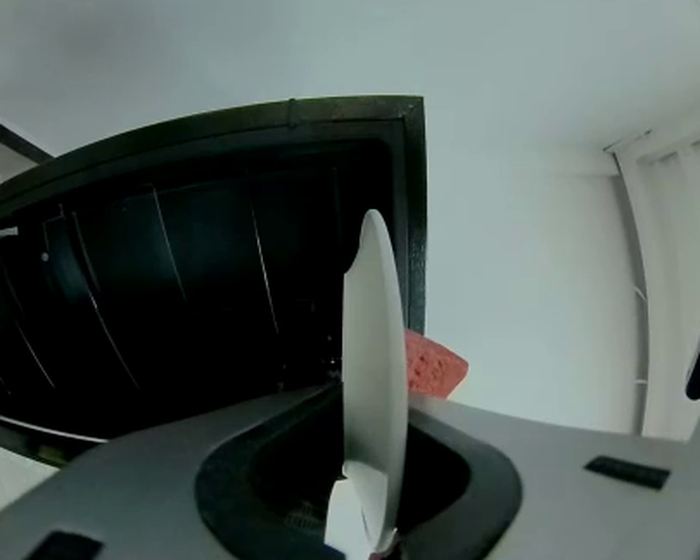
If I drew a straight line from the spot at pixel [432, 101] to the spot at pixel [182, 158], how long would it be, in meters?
0.808 m.

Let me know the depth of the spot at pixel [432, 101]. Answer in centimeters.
69.7 cm.

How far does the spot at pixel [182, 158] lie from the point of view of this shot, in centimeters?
18.3 cm.

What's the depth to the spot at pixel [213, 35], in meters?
0.360 m.

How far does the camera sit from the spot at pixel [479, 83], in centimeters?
61.7 cm.

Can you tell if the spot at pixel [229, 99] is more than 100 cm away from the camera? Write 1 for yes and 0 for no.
0

